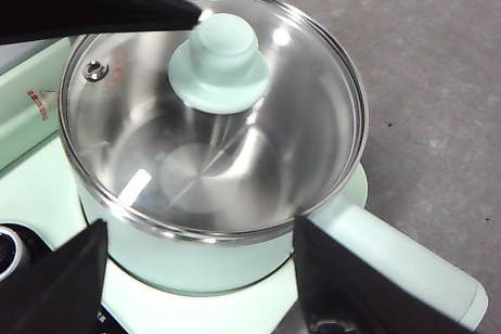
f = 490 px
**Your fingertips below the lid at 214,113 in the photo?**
Yes.

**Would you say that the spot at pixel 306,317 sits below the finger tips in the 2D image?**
Yes.

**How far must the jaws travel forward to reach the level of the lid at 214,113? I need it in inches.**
The lid at 214,113 is 4.6 inches ahead.

